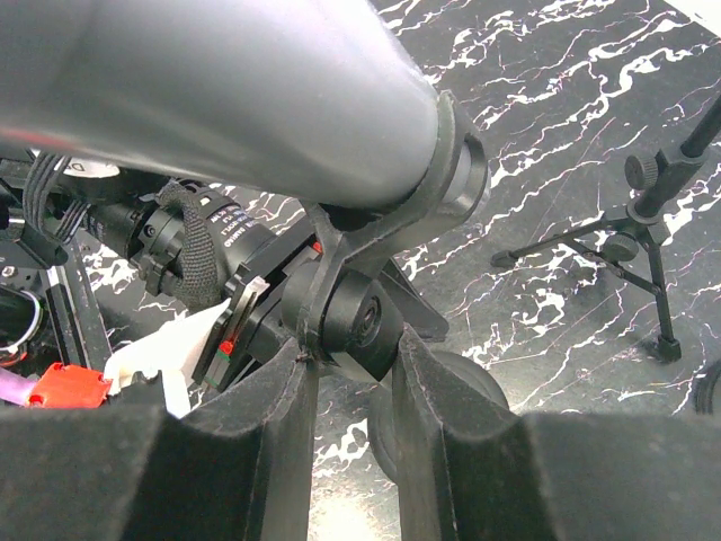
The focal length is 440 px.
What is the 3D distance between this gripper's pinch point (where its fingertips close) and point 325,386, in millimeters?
258

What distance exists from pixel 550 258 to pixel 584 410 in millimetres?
133

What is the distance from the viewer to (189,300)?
0.707 feet

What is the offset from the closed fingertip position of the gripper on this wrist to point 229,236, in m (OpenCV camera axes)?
(-0.061, -0.038, 0.059)

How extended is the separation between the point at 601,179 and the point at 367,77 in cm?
41.5

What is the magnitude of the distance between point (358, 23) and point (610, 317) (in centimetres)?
37.3

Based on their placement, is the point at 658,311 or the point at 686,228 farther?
the point at 686,228

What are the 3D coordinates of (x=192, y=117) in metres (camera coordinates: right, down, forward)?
(-0.022, -0.021, 0.058)

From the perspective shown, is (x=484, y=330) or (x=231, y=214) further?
(x=484, y=330)

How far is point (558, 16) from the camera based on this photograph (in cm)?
50.2

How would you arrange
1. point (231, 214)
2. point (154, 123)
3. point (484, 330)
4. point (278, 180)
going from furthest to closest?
point (484, 330) > point (231, 214) > point (278, 180) > point (154, 123)

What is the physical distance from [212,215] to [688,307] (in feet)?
1.240

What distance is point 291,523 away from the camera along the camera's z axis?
78mm

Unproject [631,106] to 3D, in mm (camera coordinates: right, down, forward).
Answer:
(273, -170, 441)

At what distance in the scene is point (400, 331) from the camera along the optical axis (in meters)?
0.131

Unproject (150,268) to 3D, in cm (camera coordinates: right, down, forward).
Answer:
(-10.2, -0.3, 21.3)

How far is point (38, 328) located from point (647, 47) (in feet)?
2.332

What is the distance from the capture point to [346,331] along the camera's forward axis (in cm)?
10.5

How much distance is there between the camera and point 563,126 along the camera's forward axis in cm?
44.6

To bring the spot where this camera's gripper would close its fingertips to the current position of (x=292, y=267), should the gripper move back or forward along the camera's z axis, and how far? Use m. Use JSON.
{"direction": "forward", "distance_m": 0.057}

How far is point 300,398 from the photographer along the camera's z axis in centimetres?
8.9

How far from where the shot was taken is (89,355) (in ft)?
1.485

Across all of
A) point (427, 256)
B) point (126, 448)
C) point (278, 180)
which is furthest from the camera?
point (427, 256)

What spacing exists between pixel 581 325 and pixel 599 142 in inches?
7.48

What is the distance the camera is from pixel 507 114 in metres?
0.464

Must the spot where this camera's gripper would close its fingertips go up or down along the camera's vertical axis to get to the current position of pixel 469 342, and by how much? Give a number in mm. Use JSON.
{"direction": "down", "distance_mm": 38}

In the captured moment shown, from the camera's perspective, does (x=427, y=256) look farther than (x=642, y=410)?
Yes
